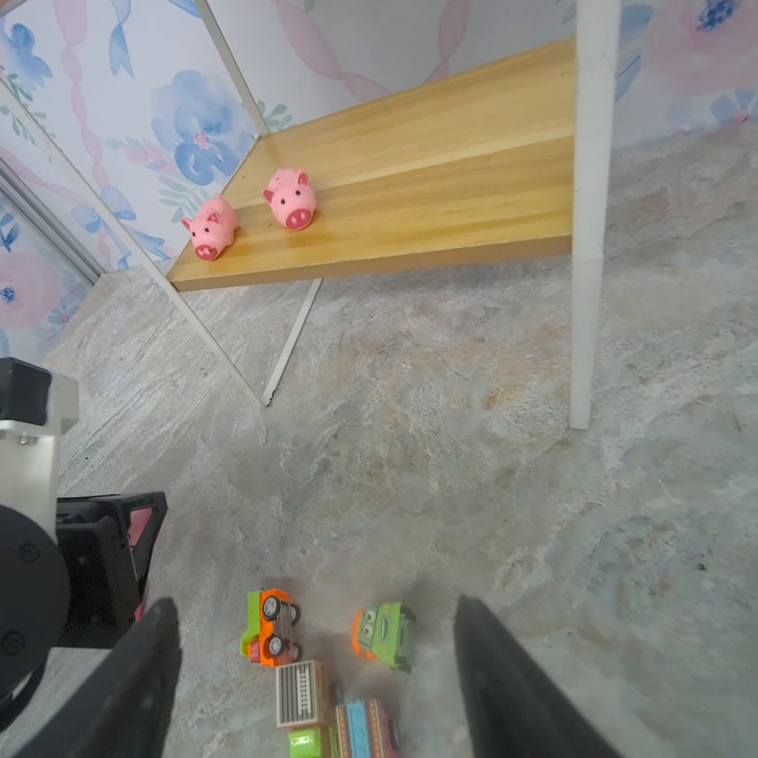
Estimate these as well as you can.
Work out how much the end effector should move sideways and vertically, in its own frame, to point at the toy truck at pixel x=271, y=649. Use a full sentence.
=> In the gripper's own frame, pointing the fingers straight at the toy truck at pixel x=271, y=649 calls for a shift of 1.1 inches to the left and 7.3 inches down.
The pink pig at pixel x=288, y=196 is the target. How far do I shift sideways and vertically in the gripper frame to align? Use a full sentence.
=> In the gripper's own frame, pointing the fingers straight at the pink pig at pixel x=288, y=196 calls for a shift of 0.6 inches to the left and 2.4 inches up.
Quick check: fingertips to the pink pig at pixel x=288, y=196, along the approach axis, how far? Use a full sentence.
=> Along the gripper's pointing direction, the pink pig at pixel x=288, y=196 lies ahead of the fingertips by 9.5 inches.
